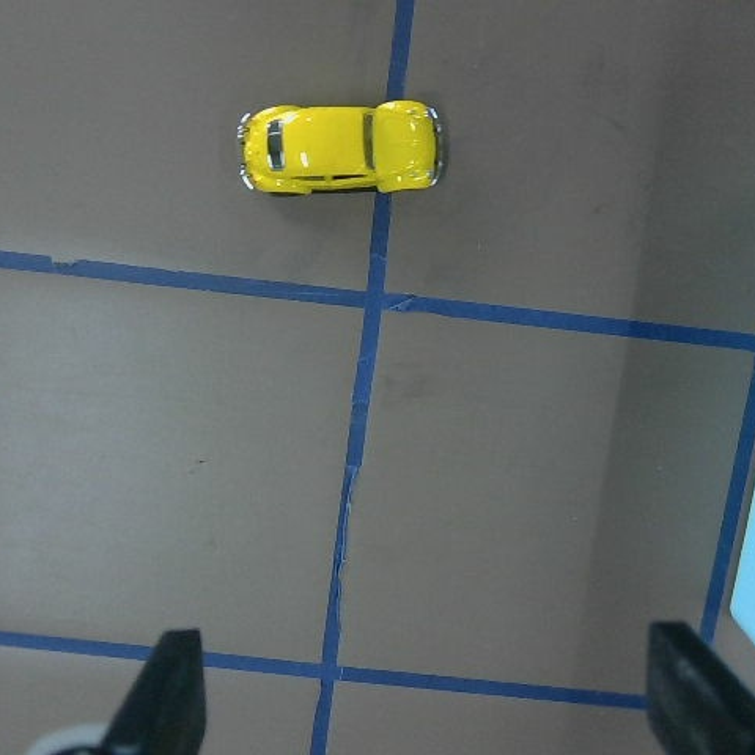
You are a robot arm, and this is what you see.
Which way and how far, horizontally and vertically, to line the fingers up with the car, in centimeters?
Left by 0.3 cm, up by 15.9 cm.

